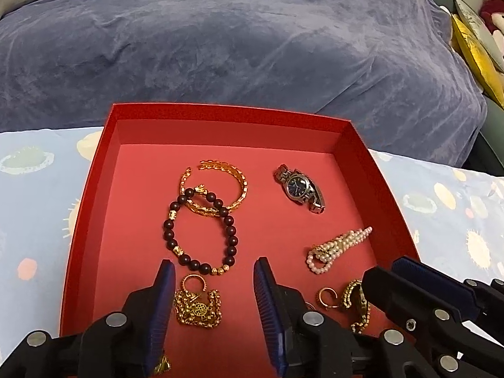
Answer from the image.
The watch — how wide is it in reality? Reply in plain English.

The watch: about 0.025 meters.

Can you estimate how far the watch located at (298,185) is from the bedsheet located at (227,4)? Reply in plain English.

Somewhere around 0.656 meters.

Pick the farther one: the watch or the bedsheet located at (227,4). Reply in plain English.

the bedsheet

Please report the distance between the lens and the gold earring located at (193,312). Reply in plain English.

I'd say 0.173 meters.

